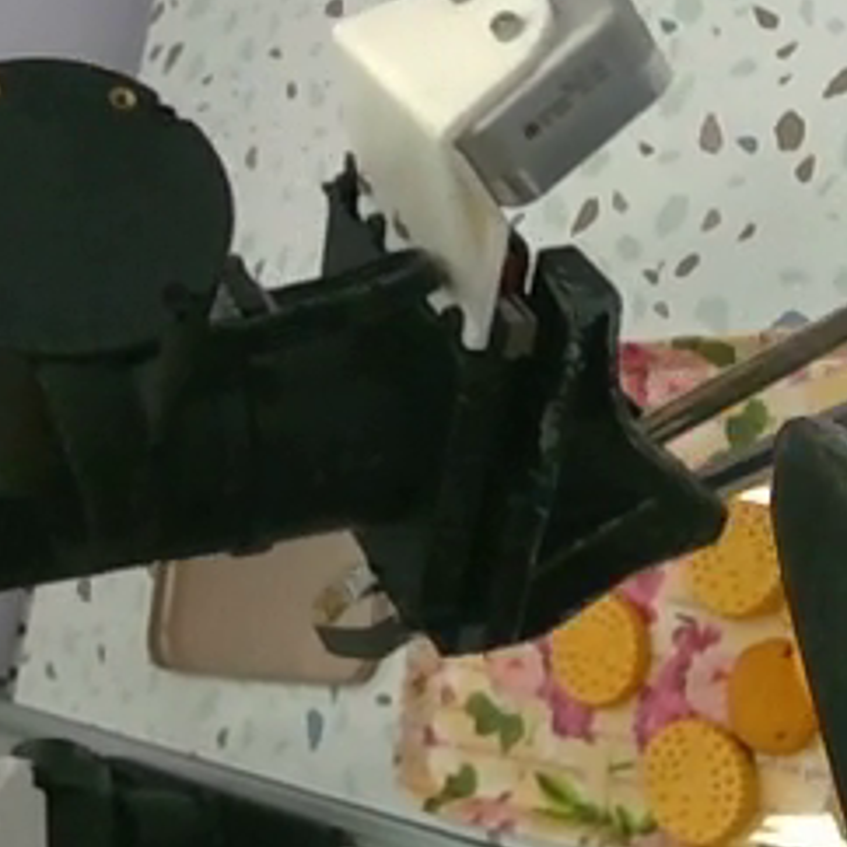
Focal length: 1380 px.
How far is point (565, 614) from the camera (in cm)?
33.8
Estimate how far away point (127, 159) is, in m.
0.219
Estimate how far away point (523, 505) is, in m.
0.301
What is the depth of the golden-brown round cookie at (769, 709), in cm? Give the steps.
Real span ≈ 4.0 cm
Edges: (753, 648), (781, 752)
Apparent span = √((781 − 753)² + (752 − 648)²) = 108 px
Distance from the camera = focal length × real span / apparent span = 1380 × 4.0 / 108 = 51.1 cm
